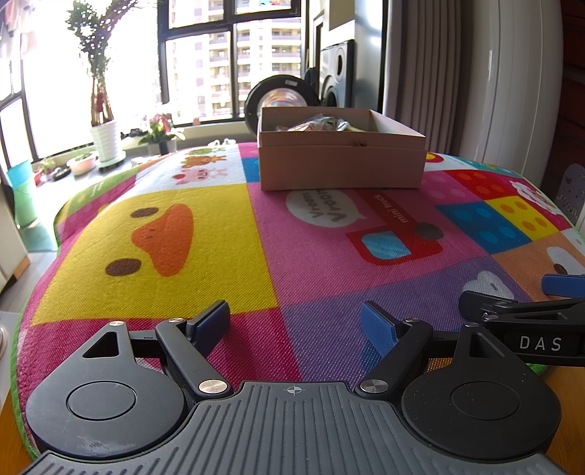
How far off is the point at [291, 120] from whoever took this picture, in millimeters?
Approx. 375mm.

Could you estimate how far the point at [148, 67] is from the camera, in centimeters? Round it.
Approx. 175cm.

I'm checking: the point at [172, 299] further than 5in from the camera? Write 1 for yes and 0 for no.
1

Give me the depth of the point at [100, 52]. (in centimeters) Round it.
Approx. 145cm.

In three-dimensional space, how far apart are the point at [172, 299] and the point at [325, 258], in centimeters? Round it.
Approx. 11cm.

